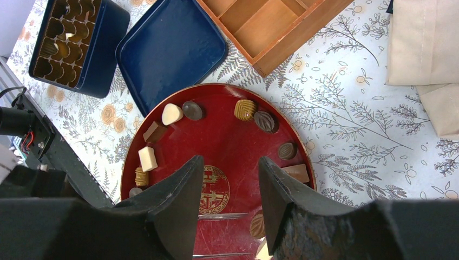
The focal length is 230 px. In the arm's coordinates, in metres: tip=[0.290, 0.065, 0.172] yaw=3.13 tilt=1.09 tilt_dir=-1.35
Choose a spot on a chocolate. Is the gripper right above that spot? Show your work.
Chocolate: pixel (287, 149)
Going straight down, the gripper lands at: (285, 165)
Gap right in the picture ≈ 0.007 m
Gap up in the picture ≈ 0.020 m
Picture right, in the arm's axes = (cos(yaw), sin(yaw)) = (cos(3.13), sin(3.13)) = (-1.000, 0.012)
Picture up, in the arm's axes = (-sin(yaw), cos(yaw)) = (-0.012, -1.000)
Move = gap right × picture right + gap up × picture up = 0.007 × (-1.000, 0.012) + 0.020 × (-0.012, -1.000) = (-0.007, -0.020) m
Target = tip + move = (0.290, 0.065) + (-0.007, -0.020) = (0.283, 0.045) m
Distance to move = √((-0.007)² + (-0.020)²) = 0.021 m
Lined up (within 0.02 m)? 0.021 ≥ 0.02, so no
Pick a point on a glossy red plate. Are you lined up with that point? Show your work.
Glossy red plate: pixel (227, 139)
Going straight down, the gripper lands at: (285, 165)
Gap right in the picture ≈ -0.080 m
Gap up in the picture ≈ 0.039 m
Picture right, in the arm's axes = (cos(yaw), sin(yaw)) = (cos(3.13), sin(3.13)) = (-1.000, 0.012)
Picture up, in the arm's axes = (-sin(yaw), cos(yaw)) = (-0.012, -1.000)
Move = gap right × picture right + gap up × picture up = -0.080 × (-1.000, 0.012) + 0.039 × (-0.012, -1.000) = (0.080, -0.040) m
Target = tip + move = (0.290, 0.065) + (0.080, -0.040) = (0.370, 0.025) m
Distance to move = √(0.080² + (-0.040)²) = 0.089 m
Lined up (within 0.02 m)? 0.089 ≥ 0.02, so no
